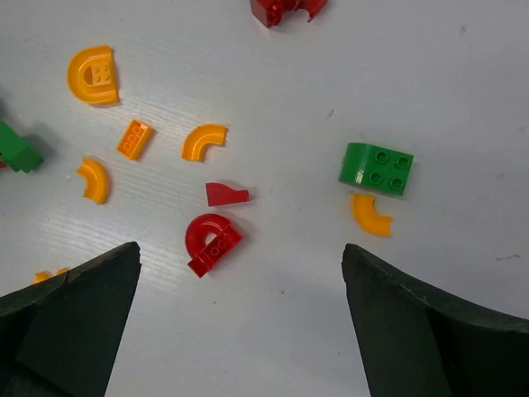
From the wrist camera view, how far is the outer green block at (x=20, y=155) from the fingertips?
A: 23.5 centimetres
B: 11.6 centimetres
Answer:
A
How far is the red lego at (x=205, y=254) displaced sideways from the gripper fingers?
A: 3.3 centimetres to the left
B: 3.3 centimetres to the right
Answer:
A
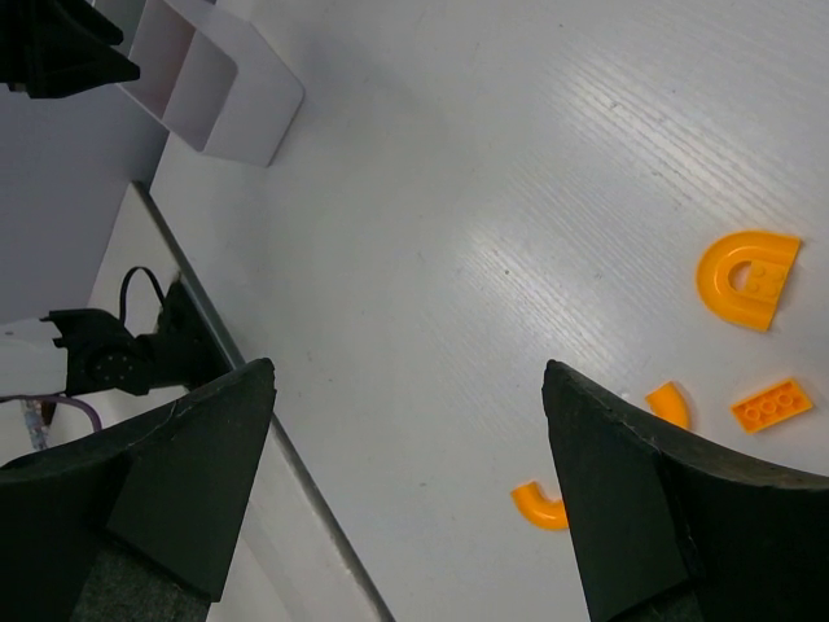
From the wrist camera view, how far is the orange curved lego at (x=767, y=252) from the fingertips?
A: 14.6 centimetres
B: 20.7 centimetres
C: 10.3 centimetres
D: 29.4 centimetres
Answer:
B
